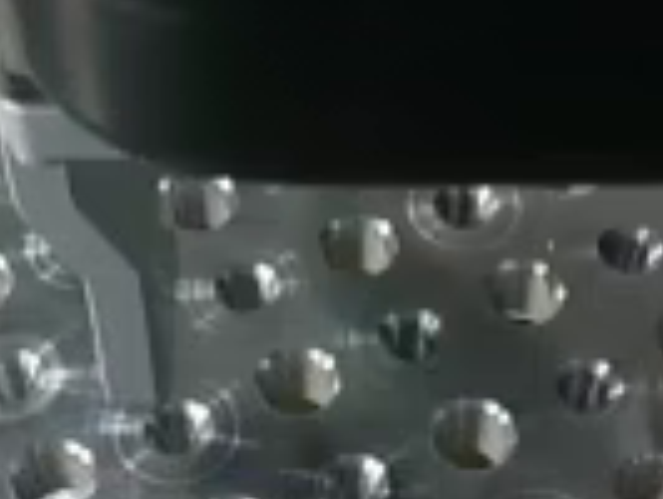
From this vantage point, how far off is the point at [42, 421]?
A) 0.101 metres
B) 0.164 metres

B

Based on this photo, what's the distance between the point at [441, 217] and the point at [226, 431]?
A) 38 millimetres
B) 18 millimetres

A

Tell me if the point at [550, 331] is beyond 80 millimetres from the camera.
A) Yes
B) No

A

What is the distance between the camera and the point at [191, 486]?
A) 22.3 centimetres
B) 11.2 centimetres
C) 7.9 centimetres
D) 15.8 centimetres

D

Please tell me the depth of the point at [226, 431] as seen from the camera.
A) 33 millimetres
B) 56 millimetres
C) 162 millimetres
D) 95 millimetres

C

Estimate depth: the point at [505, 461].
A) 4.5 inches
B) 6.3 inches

B

